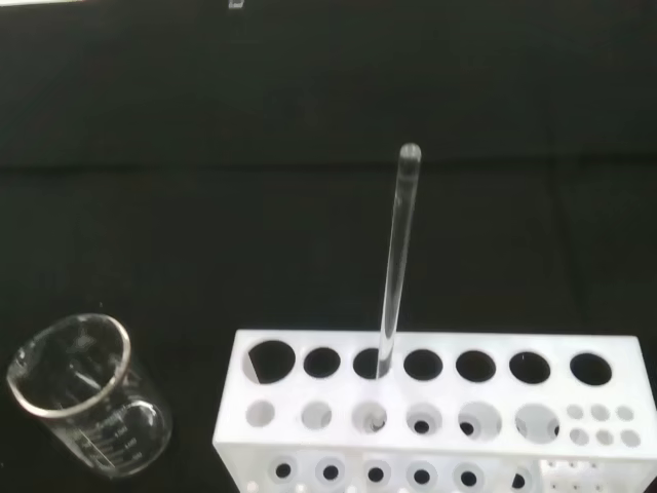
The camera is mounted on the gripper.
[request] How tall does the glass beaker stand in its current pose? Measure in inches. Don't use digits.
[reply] four inches
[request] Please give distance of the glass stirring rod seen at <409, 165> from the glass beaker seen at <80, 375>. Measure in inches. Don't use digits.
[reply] eleven inches
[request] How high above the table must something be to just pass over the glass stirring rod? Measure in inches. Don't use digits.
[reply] ten inches
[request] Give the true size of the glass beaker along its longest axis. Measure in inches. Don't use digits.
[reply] four inches
